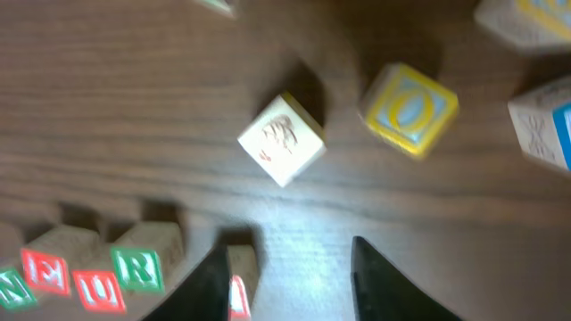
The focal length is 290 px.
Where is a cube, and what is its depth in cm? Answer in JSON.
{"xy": [282, 139], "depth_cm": 13.6}
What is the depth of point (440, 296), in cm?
18.4
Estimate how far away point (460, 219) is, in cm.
16.8
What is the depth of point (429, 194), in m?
0.166
